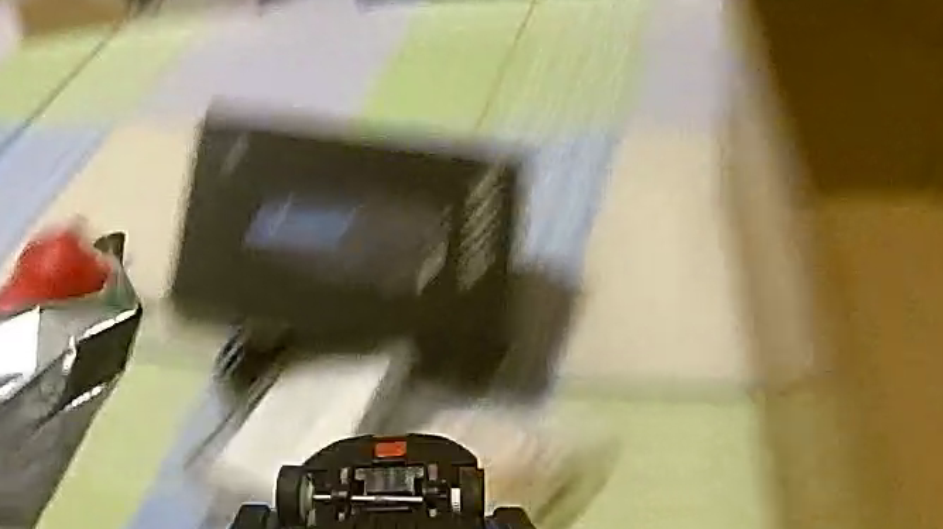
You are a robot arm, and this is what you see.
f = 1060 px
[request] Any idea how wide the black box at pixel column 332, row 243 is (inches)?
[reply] About 3.2 inches.
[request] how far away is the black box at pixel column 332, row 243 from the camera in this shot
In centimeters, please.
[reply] About 38.1 centimeters.
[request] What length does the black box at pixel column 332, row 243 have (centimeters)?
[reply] About 12.0 centimeters.
